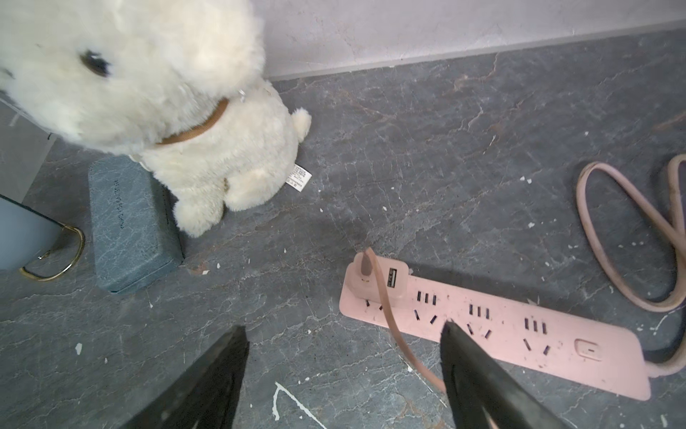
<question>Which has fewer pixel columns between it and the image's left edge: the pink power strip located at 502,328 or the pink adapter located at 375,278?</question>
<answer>the pink adapter</answer>
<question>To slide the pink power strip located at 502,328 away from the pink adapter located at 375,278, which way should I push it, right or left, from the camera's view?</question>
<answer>right</answer>
